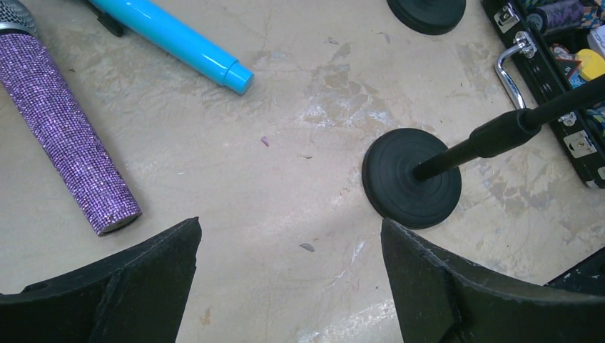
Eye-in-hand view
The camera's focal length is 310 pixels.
How far must the fingertips go to be at the glittery purple microphone at pixel 65,136 (m)?
Answer:
0.214 m
Which way is the sky-blue microphone at pixel 171,39 from the fingertips, left or right, and how far (m)?
Answer:
left: 0.122 m
Would the sky-blue microphone at pixel 171,39 remain out ahead of the end effector after it moves 0.4 m forward?
Answer:
nope
